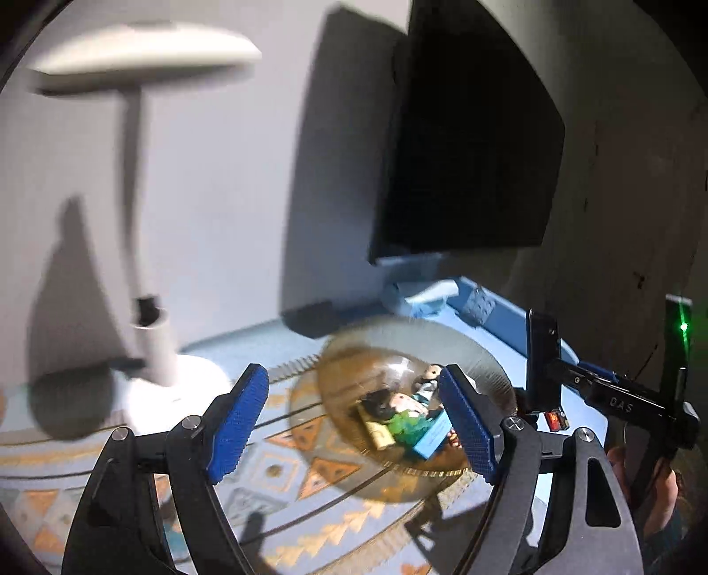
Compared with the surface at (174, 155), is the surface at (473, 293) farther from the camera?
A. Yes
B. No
A
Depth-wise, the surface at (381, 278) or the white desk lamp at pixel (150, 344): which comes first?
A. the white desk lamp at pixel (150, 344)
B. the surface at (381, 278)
A
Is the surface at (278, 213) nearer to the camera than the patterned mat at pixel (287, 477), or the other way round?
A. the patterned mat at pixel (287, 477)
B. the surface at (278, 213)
A
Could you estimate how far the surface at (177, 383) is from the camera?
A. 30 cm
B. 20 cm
A
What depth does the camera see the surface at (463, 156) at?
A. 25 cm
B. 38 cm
B
